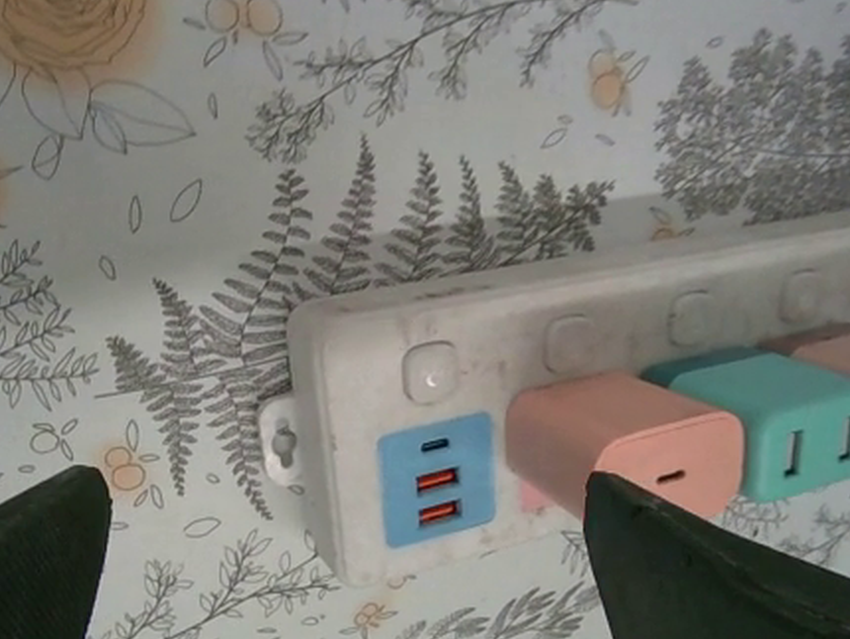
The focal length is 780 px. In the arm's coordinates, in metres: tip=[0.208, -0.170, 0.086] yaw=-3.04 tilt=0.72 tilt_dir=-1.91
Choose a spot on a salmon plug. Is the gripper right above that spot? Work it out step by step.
Salmon plug: at (625, 446)
Spot straight below the gripper: (250, 395)
Offset right in the picture ≈ 0.070 m
Offset up in the picture ≈ -0.001 m
Picture right, in the arm's axes = (cos(yaw), sin(yaw)) = (cos(-3.04), sin(-3.04)) = (-0.995, -0.101)
Picture up, in the arm's axes = (-sin(yaw), cos(yaw)) = (0.101, -0.995)
Move = offset right × picture right + offset up × picture up = 0.070 × (-0.995, -0.101) + (-0.001) × (0.101, -0.995) = (-0.070, -0.006) m
Target = tip + move = (0.208, -0.170) + (-0.070, -0.006) = (0.138, -0.176) m
Distance to move = √((-0.070)² + (-0.006)²) = 0.070 m
Lined up (within 0.02 m)? 0.070 ≥ 0.02, so no
